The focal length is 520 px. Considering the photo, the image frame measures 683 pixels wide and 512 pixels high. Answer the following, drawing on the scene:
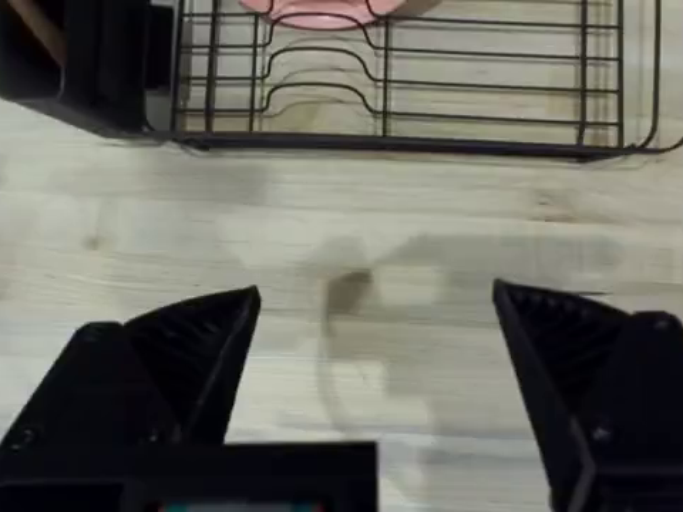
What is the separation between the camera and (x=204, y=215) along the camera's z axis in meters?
0.446

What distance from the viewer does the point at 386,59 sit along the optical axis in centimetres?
44.3

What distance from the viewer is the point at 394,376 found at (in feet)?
1.409

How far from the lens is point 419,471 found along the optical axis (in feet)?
1.392

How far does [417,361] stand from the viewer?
42.9cm

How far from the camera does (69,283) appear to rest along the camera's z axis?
449mm

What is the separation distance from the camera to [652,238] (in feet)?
1.386

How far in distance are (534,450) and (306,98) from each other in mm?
349

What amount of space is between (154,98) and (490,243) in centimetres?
31.2

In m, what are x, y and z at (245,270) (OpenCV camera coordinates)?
(-0.080, 0.012, 0.441)

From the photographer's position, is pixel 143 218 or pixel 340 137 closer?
pixel 340 137

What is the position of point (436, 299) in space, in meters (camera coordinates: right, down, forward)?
(0.079, 0.036, 0.431)

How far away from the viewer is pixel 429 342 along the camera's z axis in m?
0.429

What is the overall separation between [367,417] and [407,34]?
1.071 feet

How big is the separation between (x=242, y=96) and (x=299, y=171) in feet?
0.268

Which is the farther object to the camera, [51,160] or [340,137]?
[51,160]

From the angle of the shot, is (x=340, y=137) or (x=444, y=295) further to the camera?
(x=444, y=295)

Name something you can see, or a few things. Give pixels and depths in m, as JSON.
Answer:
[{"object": "rack", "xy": [434, 86], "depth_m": 0.440}]
